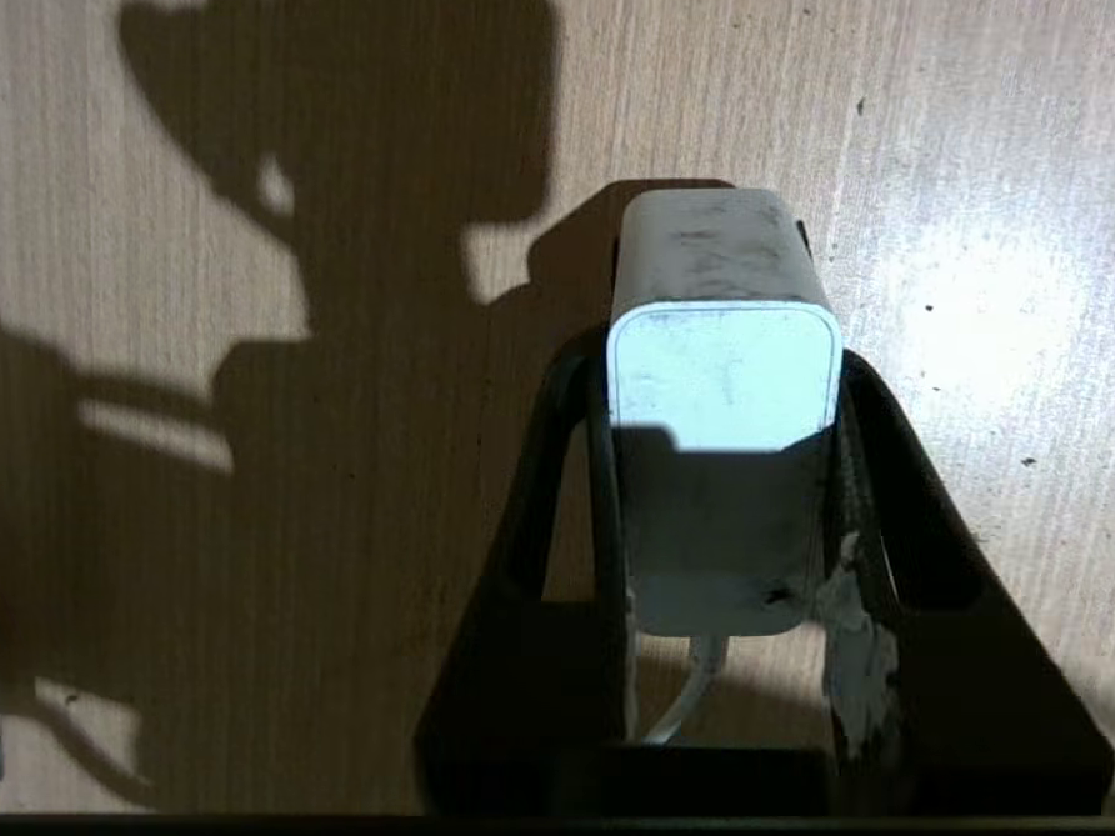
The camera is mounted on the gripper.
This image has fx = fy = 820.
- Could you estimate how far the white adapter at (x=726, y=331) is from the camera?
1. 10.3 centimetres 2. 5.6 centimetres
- 1. 10.3 centimetres
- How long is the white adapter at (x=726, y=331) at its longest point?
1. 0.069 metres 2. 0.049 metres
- 1. 0.069 metres
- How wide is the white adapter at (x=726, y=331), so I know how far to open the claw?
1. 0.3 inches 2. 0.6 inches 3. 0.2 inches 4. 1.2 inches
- 4. 1.2 inches
